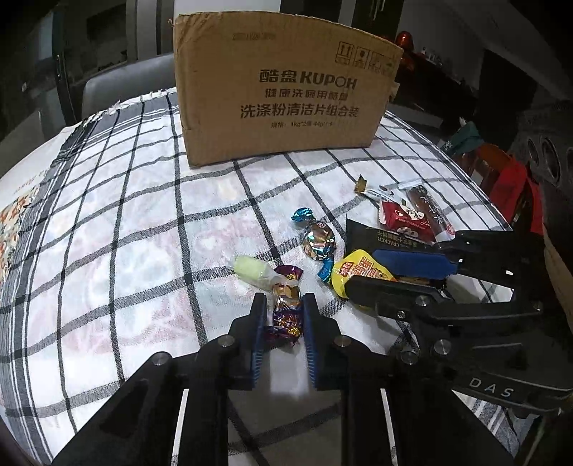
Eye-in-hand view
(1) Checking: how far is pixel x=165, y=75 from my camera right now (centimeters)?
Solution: ~40.3 centimeters
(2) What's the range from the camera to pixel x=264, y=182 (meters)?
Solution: ~0.196 meters
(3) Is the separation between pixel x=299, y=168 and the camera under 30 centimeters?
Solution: Yes
